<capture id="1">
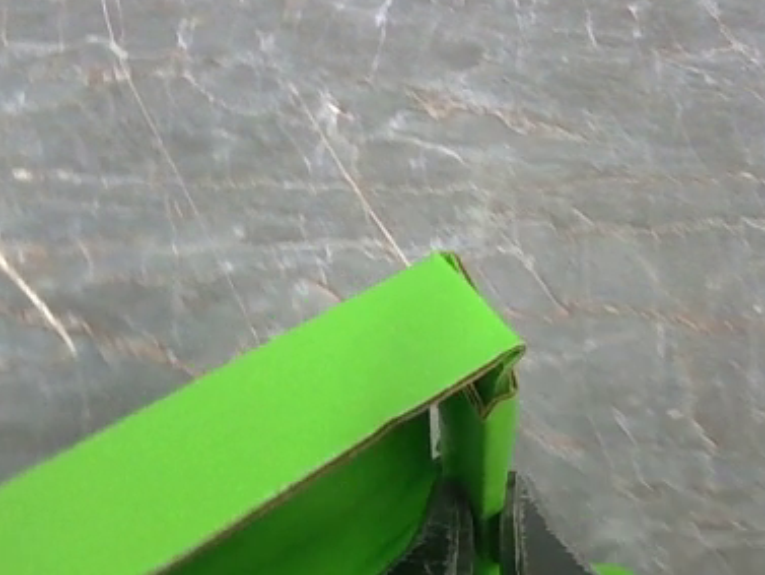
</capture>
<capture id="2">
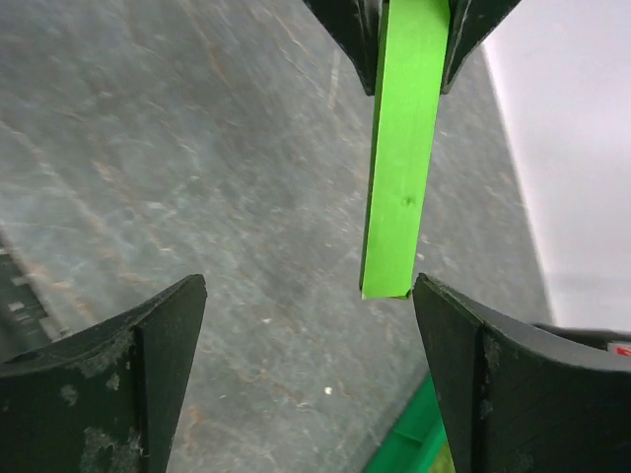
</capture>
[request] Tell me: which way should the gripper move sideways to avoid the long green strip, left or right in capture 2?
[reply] left
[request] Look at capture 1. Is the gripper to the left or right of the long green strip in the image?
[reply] right
